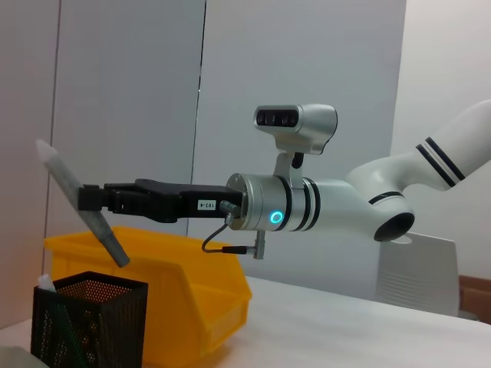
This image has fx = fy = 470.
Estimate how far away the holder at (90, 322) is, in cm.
40.8
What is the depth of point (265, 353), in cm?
58.4
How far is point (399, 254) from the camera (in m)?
1.82
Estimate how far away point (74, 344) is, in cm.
39.3
